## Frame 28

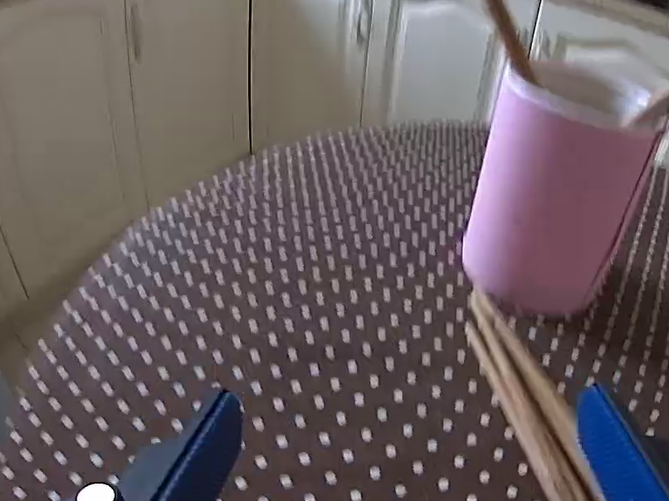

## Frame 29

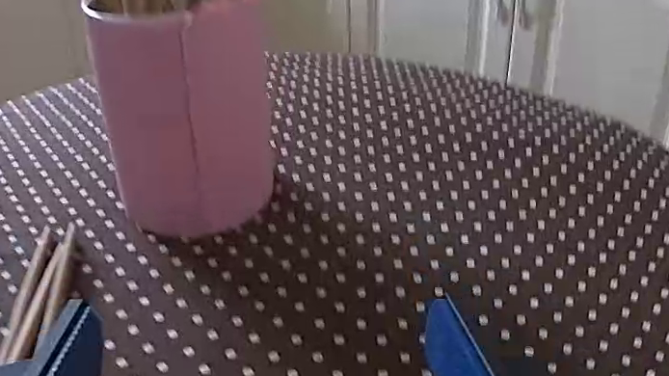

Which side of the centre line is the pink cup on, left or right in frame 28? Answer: Right
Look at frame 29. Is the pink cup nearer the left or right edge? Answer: Left
